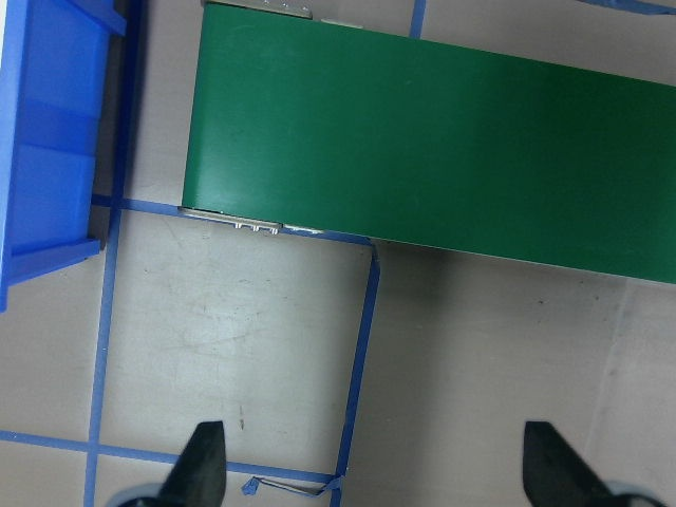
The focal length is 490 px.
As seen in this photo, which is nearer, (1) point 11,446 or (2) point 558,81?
(2) point 558,81

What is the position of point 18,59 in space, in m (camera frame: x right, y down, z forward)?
(-0.191, -0.116, 0.289)

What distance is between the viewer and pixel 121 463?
0.477m

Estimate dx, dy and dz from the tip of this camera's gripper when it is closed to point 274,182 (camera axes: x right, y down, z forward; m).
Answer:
(-0.063, -0.113, 0.212)

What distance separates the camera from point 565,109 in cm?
37.2

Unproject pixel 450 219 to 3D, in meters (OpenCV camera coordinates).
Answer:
(0.085, -0.028, 0.379)

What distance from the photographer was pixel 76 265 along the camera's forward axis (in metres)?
0.449

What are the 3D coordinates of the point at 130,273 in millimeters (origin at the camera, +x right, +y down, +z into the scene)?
(-194, 16, 452)

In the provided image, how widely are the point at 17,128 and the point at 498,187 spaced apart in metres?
0.329

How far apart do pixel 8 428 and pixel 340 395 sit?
321 mm

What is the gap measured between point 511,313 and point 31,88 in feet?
1.399

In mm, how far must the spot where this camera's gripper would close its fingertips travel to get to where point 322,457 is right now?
353

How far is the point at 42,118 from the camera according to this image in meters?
0.337

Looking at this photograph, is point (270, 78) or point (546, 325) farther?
point (546, 325)

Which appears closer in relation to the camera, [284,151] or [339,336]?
[284,151]

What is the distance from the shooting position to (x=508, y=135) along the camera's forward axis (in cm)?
37.3

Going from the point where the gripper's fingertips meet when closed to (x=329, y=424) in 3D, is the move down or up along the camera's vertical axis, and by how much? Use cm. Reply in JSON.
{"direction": "down", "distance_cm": 10.7}

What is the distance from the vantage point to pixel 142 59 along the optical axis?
42.5 cm

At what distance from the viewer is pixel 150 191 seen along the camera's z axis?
0.441 m

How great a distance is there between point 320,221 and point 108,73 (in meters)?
0.234

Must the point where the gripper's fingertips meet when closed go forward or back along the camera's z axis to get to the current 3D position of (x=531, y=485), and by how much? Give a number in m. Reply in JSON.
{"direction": "back", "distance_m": 0.021}

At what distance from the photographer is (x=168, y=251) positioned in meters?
0.450

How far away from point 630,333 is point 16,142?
20.80 inches

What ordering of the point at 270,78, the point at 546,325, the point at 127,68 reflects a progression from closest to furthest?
the point at 270,78 < the point at 127,68 < the point at 546,325

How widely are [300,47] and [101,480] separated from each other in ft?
1.452

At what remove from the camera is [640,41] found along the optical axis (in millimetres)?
434

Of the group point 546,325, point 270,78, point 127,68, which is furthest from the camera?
point 546,325
